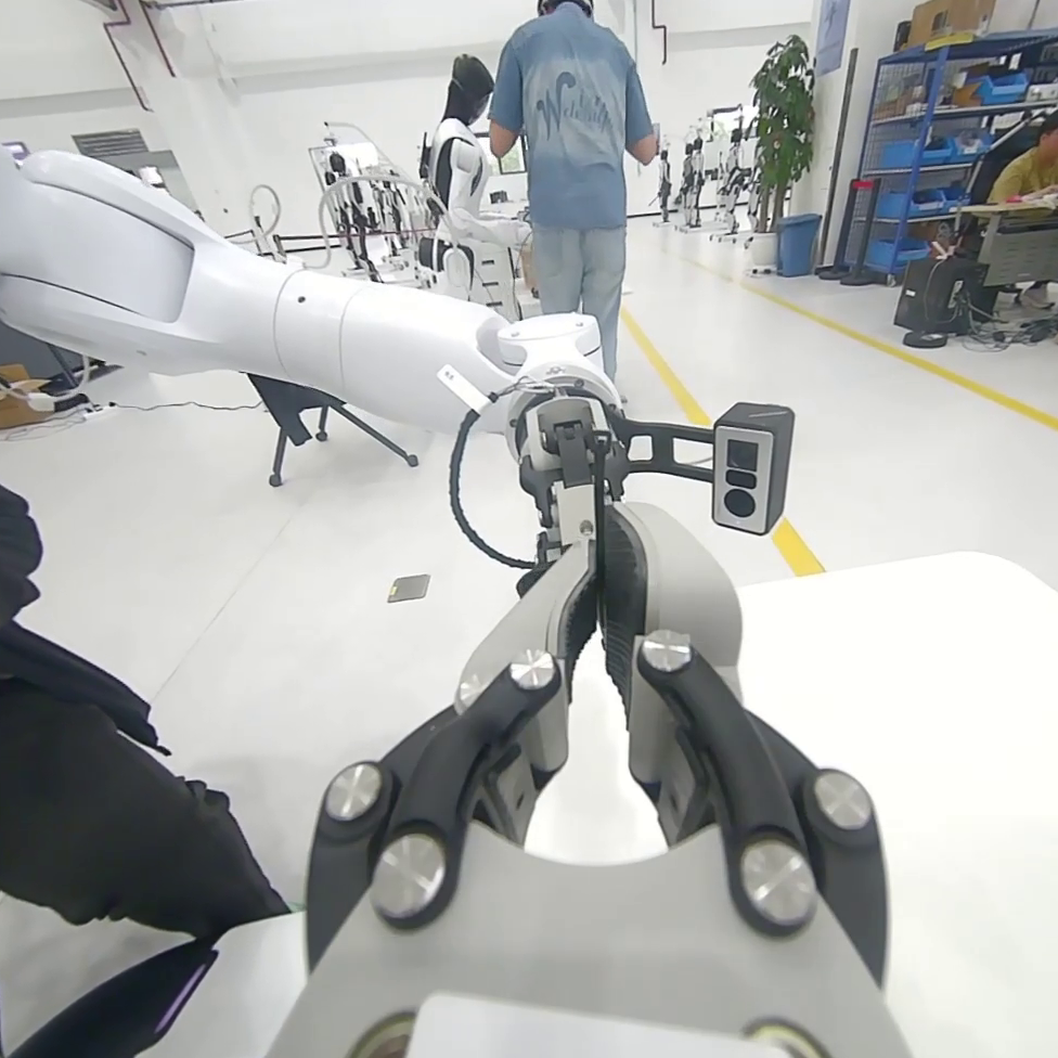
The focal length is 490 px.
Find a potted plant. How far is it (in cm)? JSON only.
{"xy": [785, 128], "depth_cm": 421.6}
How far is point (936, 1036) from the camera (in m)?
0.262
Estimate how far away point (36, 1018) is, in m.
0.801
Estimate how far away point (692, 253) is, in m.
5.743
